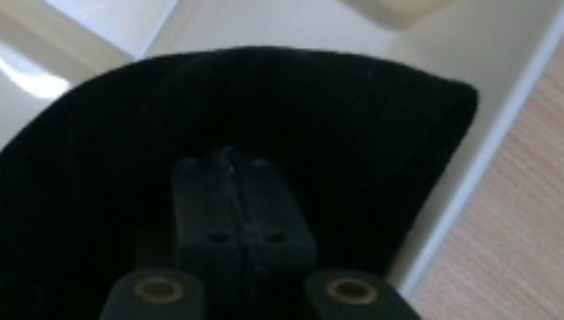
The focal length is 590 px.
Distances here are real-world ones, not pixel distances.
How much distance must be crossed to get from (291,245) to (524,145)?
0.136 metres

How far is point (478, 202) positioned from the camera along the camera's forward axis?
190mm

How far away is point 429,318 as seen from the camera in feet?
0.604

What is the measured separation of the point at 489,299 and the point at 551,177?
4.2 centimetres

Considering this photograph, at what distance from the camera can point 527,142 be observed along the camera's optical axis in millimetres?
195

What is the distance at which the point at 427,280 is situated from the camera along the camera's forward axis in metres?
0.184

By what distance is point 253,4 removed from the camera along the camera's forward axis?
0.174 m

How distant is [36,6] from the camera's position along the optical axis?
12.4 centimetres

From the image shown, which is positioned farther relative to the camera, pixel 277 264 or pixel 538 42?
pixel 538 42

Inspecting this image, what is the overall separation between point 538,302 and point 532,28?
0.108m

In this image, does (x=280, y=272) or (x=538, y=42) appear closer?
(x=280, y=272)

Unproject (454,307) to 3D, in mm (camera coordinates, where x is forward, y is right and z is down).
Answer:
(186, 49, 44)

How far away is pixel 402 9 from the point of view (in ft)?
0.587

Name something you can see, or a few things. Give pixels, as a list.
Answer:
- black cloth (164, 158)

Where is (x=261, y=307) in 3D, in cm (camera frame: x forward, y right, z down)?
(7.9, -0.3, 2.0)

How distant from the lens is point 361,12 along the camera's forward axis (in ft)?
0.595
